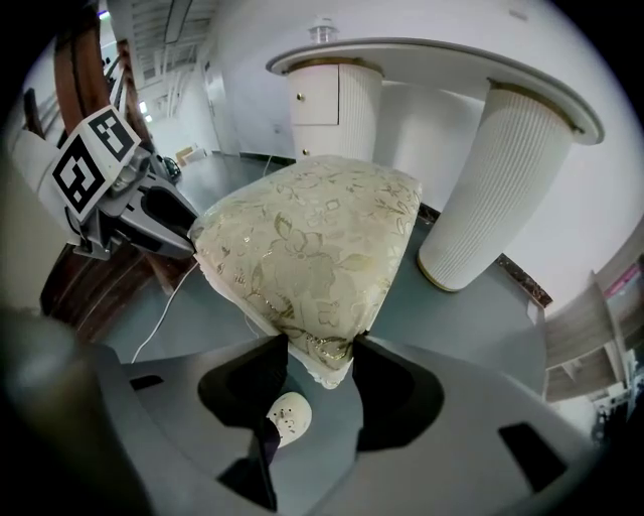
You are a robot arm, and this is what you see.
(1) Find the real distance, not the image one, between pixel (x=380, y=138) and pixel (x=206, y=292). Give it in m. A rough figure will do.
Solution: 1.19 m.
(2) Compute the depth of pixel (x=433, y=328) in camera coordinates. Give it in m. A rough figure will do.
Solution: 0.45 m.
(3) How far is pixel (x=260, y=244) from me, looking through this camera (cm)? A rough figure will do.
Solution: 12 cm.
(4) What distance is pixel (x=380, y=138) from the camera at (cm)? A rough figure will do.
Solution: 71 cm.
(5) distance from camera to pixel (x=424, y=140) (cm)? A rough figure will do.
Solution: 59 cm.
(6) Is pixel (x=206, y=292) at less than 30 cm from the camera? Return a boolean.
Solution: False
